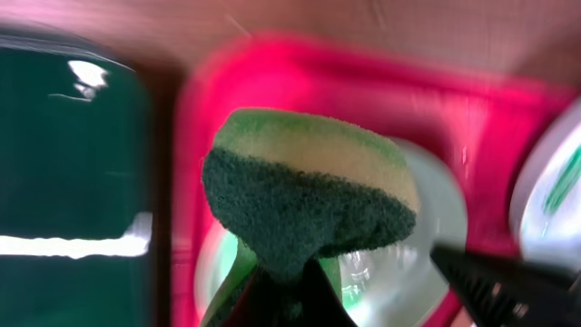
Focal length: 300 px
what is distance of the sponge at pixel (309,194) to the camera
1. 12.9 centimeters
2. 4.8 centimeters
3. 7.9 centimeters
3
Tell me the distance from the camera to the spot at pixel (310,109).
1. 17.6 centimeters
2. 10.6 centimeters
1
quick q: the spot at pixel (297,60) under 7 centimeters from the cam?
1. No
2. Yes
1
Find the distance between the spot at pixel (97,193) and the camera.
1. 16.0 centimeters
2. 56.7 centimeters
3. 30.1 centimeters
1
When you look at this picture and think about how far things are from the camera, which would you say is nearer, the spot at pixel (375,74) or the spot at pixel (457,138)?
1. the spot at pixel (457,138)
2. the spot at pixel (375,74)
2
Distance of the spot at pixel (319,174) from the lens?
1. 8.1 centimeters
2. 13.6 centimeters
1
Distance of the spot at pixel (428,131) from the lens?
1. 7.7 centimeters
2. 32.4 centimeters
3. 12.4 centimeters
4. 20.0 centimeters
4
